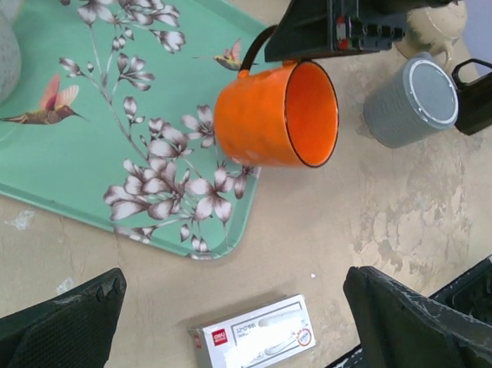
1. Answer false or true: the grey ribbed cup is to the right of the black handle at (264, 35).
True
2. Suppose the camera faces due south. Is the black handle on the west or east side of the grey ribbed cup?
East
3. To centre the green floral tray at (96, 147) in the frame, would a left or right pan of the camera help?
Left
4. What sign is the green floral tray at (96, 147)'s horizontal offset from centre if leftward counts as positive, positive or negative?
Positive
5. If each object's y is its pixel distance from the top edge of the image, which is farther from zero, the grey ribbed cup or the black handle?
The grey ribbed cup
